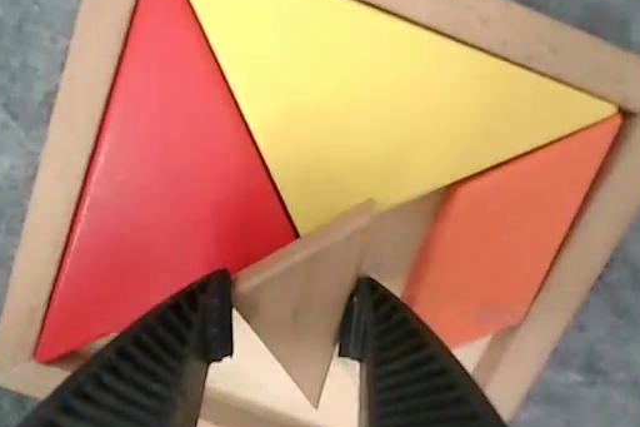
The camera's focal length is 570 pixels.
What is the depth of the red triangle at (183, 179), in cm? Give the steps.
True size ≈ 4.5 cm
Edges: (93, 153), (285, 209)
Size in the image = √((285 - 93)² + (209 - 153)²) = 200 px
Depth = focal length · true size / size in the image = 570 · 4.5 / 200 = 12.8 cm
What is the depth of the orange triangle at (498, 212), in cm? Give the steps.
True size ≈ 2.8 cm
Edges: (451, 189), (561, 244)
Size in the image = √((561 - 451)² + (244 - 189)²) = 123 px
Depth = focal length · true size / size in the image = 570 · 2.8 / 123 = 13.0 cm
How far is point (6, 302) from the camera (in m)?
0.141
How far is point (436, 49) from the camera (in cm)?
11.3
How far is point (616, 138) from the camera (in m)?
0.120
